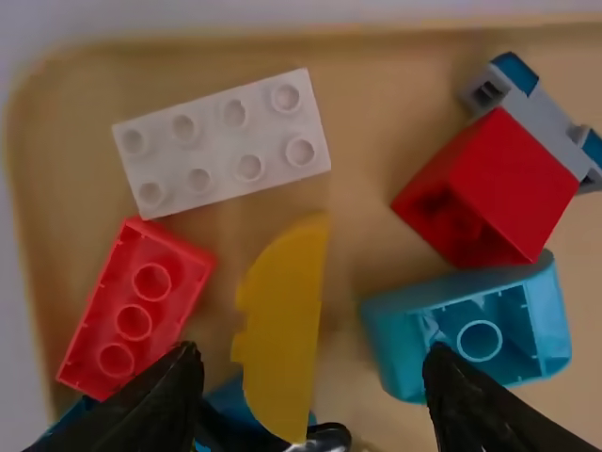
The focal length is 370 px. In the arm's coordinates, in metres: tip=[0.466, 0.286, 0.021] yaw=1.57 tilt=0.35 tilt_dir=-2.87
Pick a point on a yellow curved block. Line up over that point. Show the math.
Yellow curved block: at (287, 321)
Where the gripper would land: (313, 349)
Gap right in the picture ≈ -0.007 m
Gap up in the picture ≈ 0.008 m
Picture right, in the arm's axes = (cos(yaw), sin(yaw)) = (cos(1.57), sin(1.57)) = (0.001, 1.000)
Picture up, in the arm's axes = (-sin(yaw), cos(yaw)) = (-1.000, 0.001)
Move = gap right · picture right + gap up · picture up = -0.007 · (0.001, 1.000) + 0.008 · (-1.000, 0.001) = (-0.008, -0.007) m
Goal = tip + move = (0.466, 0.286) + (-0.008, -0.007) = (0.458, 0.279) m
Distance to move = √((-0.008)² + (-0.007)²) = 0.011 m
Lined up before the move (within 0.02 m)? 0.011 < 0.02, so yes
